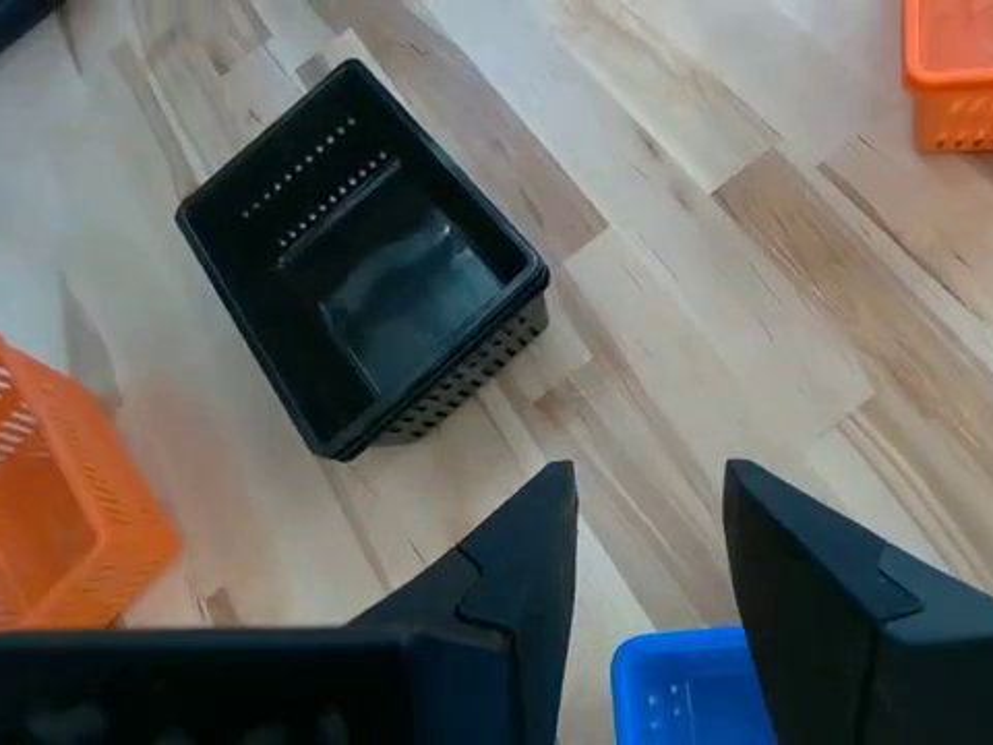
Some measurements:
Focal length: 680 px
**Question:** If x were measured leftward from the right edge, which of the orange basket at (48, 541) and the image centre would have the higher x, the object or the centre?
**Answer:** the object

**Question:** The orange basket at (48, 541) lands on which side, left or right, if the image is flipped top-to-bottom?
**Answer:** left

